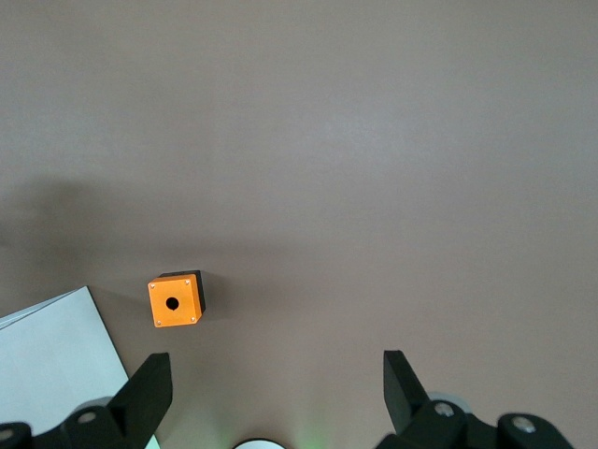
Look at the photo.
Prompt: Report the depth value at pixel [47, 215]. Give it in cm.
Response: 64.0 cm or so.

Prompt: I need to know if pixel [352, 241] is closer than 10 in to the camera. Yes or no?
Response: no

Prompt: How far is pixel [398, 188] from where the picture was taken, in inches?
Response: Looks like 24.9 in.

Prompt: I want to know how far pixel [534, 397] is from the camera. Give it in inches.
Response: About 27.0 in.

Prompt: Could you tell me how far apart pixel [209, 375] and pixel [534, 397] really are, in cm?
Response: 62.3 cm or so.

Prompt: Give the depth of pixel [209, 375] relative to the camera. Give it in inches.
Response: Depth: 26.8 in.

